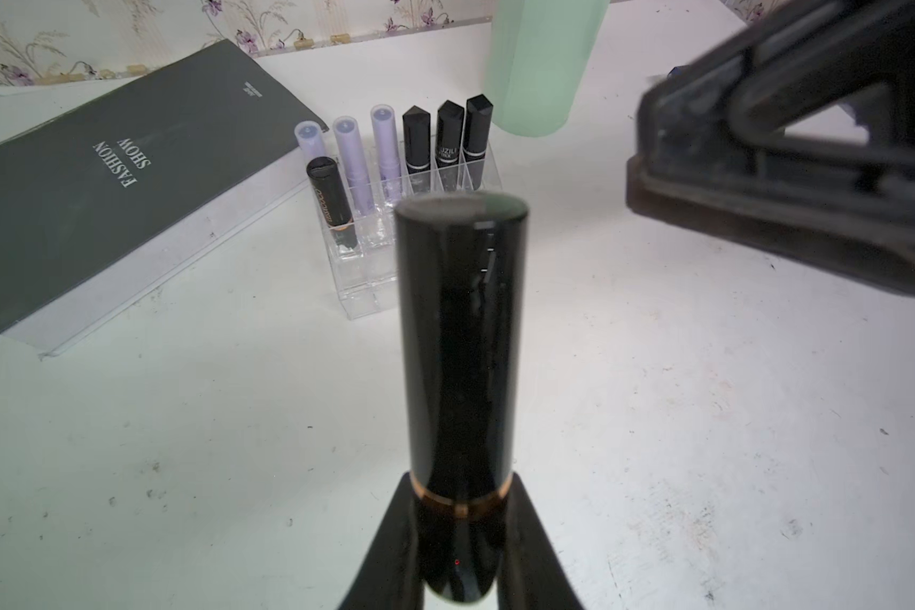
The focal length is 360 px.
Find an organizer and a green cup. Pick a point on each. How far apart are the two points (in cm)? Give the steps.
Organizer: at (365, 295), depth ≈ 30.3 cm
Green cup: at (546, 53), depth ≈ 32.8 cm
Gap across the image ≈ 26.0 cm
Depth gap = 32.8 - 30.3 = 2.5 cm
Straight-line distance = sqrt(gap across the image^2 + depth gap^2) = sqrt(26.0^2 + 2.5^2) = 26.1 cm
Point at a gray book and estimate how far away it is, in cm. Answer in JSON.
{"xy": [97, 192], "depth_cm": 28.1}
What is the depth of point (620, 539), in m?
0.243
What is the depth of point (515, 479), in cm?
8.9
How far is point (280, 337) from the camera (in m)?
0.285
